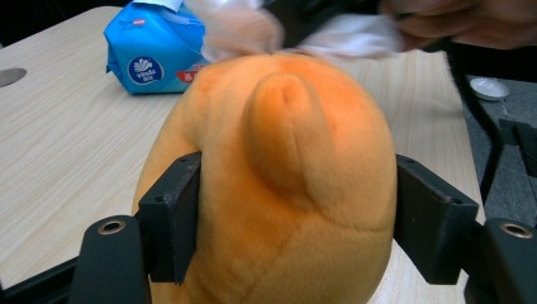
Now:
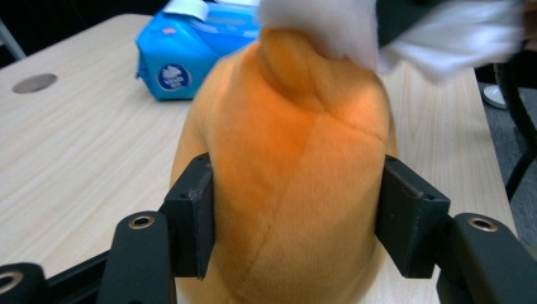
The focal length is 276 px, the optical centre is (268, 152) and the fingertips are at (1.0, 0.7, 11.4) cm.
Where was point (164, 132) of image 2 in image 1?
[136, 127]
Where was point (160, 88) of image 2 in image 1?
[132, 81]
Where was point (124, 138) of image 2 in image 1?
[94, 134]
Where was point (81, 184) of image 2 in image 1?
[47, 182]
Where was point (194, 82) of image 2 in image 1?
[166, 76]
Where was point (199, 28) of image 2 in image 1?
[170, 19]
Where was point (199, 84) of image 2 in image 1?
[173, 78]
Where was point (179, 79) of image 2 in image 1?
[151, 72]
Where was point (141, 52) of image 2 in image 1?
[110, 44]
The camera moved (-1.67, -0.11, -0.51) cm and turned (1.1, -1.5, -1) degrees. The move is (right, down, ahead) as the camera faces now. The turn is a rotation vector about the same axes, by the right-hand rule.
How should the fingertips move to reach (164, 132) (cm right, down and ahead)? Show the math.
In image 1: (136, 127)
Lens distortion: small
Without the rotation = (136, 127) rotated by (-1.1, 1.5, 1) degrees = (145, 130)
Parallax in x = 145 - 164 = -19 px
Pixels from centre = 145 - 268 = -123 px
Depth = (focal length * move right - pixels from centre * move ahead) / parallax = (276 * (-1.67) - (-123) * (-0.51)) / (-19) = (-460.92 - 62.73) / (-19) = -523.65 / (-19) = 27.6 cm
Right of the camera = (x - centre x) * depth / focal length = (164 - 268) * 27.6 / 276 = -10.4 cm
Down from the camera = (y - centre y) * depth / focal length = (132 - 152) * 27.6 / 276 = -2.0 cm
Offset = (right, down, depth) - fingertips = (-10.4, -2.0, 27.6) - (1.0, 0.7, 11.4) = (-11.4, -2.7, 16.2) cm
Between the fingers? no
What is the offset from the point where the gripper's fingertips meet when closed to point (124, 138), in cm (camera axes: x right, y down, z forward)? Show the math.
In image 1: (94, 134)
Lens distortion: small
Without the rotation = (94, 134) rotated by (-1.1, 1.5, 1) degrees = (104, 137)
Parallax in x = 104 - 124 = -20 px
Pixels from centre = 104 - 268 = -164 px
Depth = (focal length * move right - pixels from centre * move ahead) / parallax = (276 * (-1.67) - (-164) * (-0.51)) / (-20) = (-460.92 - 83.64) / (-20) = -544.56 / (-20) = 27.2 cm
Right of the camera = (x - centre x) * depth / focal length = (124 - 268) * 27.2 / 276 = -14.2 cm
Down from the camera = (y - centre y) * depth / focal length = (138 - 152) * 27.2 / 276 = -1.4 cm
Offset = (right, down, depth) - fingertips = (-14.2, -1.4, 27.2) - (1.0, 0.7, 11.4) = (-15.2, -2.1, 15.8) cm
Between the fingers? no
